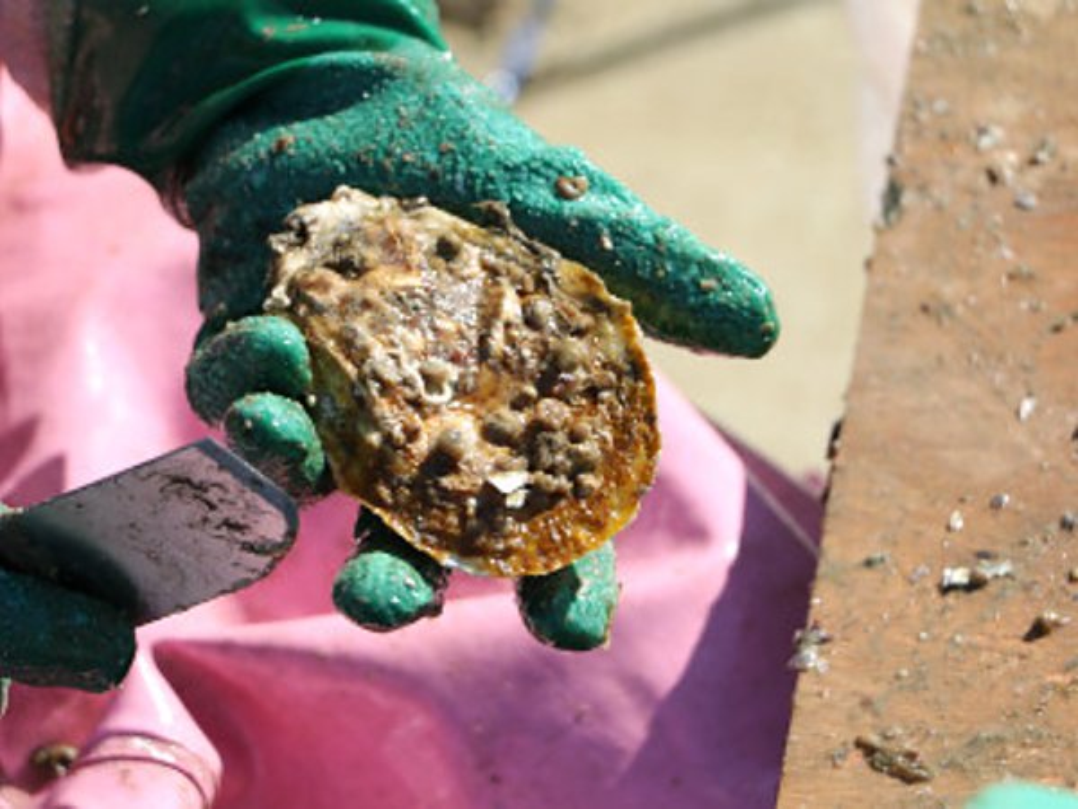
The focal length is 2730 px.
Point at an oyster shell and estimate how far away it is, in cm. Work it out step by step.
Position in the image: (468, 382)
Edges: (299, 209), (618, 529)
Size in pixels = sqrt((618 - 299)^2 + (529 - 209)^2) = 452 px
Actual size: about 11.3 cm
Distance = focal length * actual size / size in pixels = 2730 * 11.3 / 452 = 68.3 cm
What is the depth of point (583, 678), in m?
0.76
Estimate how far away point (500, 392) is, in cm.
68.3
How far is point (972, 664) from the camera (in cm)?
68.8
